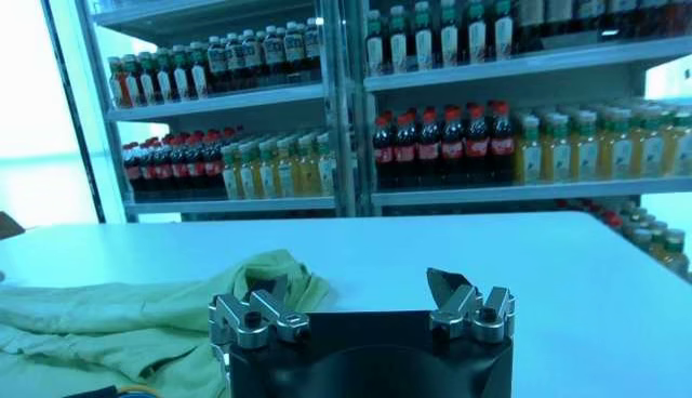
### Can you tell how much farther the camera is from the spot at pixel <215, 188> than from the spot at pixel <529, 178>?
About 12.8 cm

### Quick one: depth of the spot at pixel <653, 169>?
About 68.7 cm

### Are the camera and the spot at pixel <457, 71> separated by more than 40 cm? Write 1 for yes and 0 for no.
1

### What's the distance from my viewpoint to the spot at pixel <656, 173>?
About 68.7 cm

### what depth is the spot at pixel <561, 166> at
About 75.1 cm

